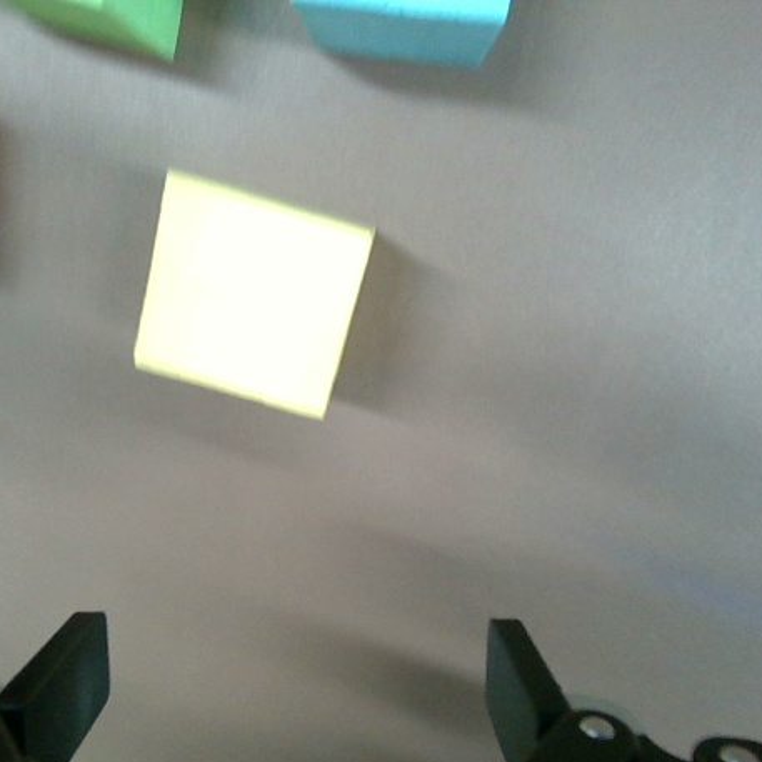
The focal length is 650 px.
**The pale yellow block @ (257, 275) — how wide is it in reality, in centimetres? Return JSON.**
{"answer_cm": 6.3}

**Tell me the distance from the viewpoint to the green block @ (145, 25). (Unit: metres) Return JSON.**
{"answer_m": 0.207}

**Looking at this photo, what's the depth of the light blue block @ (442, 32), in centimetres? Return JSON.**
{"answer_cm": 18.8}

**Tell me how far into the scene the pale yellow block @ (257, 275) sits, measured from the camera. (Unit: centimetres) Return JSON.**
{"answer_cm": 19.6}

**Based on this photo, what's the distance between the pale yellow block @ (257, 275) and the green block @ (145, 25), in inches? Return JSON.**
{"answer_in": 3.6}

